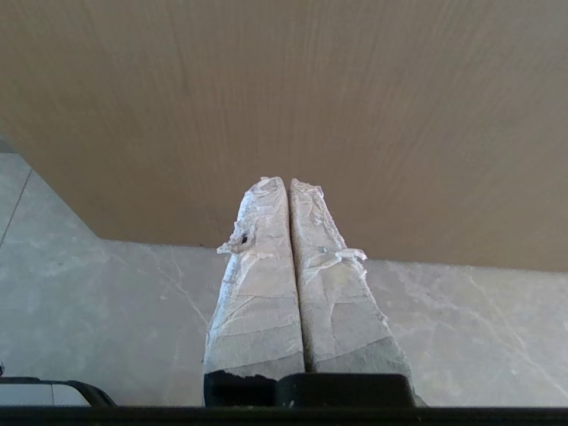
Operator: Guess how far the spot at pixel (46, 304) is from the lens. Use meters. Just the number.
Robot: 0.692
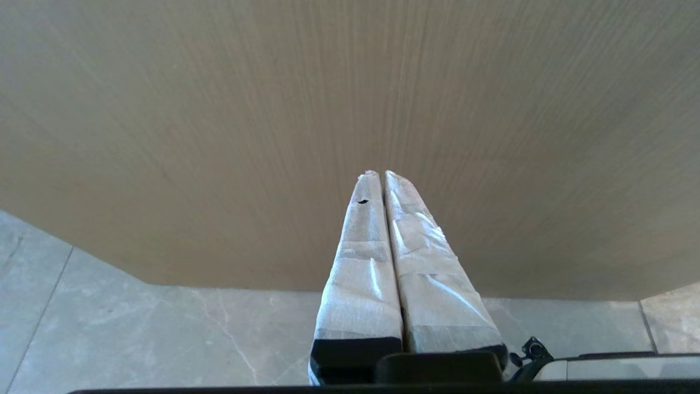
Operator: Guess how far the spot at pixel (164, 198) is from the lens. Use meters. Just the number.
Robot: 0.398
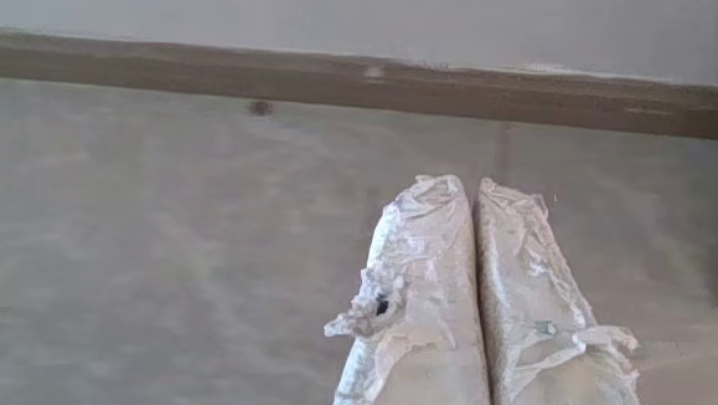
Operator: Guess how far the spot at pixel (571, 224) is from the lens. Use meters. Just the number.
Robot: 0.809
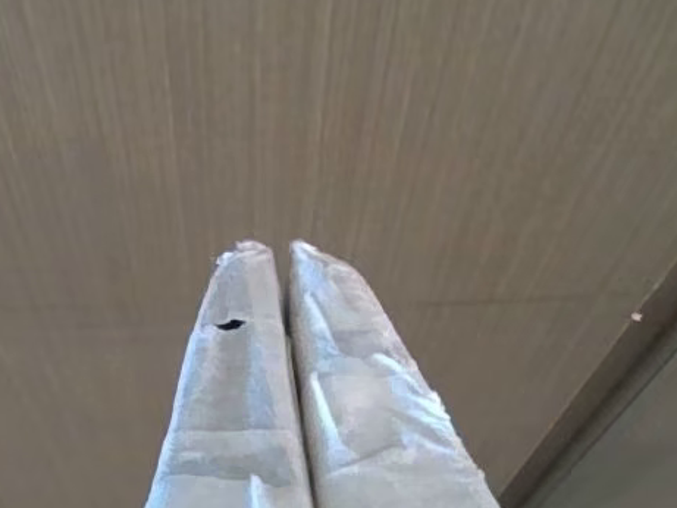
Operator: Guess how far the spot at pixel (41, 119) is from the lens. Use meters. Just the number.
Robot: 0.256
